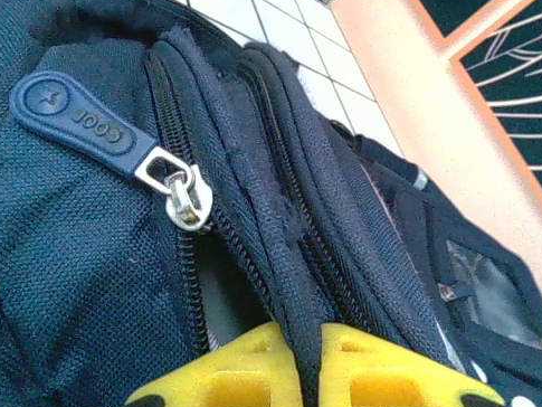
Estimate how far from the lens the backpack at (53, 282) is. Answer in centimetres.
I'd estimate 8.7 centimetres.
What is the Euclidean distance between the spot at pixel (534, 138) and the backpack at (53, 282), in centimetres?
Close to 52.9 centimetres.
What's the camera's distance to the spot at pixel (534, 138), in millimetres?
Close to 480 millimetres.
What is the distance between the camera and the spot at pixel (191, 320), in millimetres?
I'd estimate 90 millimetres.
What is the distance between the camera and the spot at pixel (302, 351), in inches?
It's about 3.0 inches away.
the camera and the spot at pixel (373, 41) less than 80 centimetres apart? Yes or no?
Yes
